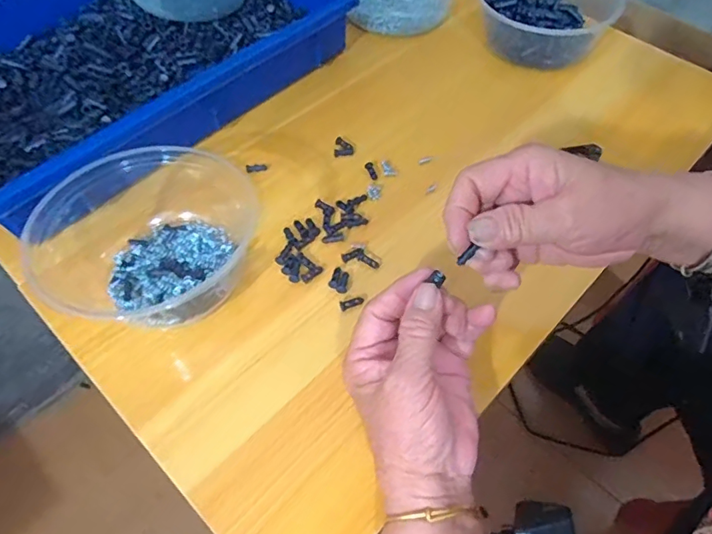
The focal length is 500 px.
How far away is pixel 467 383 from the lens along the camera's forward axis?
0.289 meters

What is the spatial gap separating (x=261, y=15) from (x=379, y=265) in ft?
1.077

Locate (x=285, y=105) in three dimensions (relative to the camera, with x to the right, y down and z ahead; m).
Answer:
(-0.062, -0.149, 0.480)

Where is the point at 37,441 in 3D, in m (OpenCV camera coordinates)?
(-0.499, 0.277, 0.849)

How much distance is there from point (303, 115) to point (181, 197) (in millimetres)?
135

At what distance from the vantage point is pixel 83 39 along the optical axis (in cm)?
51.3

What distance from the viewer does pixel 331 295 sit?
362 mm

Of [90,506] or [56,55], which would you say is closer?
[56,55]

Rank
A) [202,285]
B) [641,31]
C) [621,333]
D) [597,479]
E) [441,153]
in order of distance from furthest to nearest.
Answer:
[641,31] > [597,479] > [621,333] > [441,153] > [202,285]

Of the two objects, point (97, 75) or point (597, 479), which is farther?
point (597, 479)

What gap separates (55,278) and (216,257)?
0.397 ft

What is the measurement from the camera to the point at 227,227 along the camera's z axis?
15.65 inches

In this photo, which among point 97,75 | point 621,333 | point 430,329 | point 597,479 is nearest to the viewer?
point 430,329

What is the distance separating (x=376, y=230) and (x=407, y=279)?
0.120m

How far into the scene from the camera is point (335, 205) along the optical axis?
1.332 feet

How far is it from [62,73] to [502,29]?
405 millimetres

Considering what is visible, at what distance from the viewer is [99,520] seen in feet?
2.541

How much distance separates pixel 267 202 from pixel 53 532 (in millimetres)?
683

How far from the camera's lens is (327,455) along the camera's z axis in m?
0.296

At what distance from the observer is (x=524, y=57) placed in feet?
1.606

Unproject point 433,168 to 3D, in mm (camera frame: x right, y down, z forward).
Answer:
(68, -84, 428)

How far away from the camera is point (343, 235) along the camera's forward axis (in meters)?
0.390

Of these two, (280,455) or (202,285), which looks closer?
(280,455)
